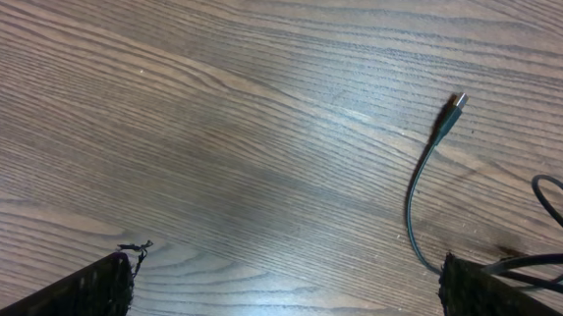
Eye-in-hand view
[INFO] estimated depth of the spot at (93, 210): 11.4in
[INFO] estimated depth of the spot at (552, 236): 11.5in
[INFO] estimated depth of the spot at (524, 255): 11.6in
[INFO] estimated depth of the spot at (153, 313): 11.9in
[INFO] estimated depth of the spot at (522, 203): 11.4in
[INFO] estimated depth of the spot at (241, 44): 10.7in
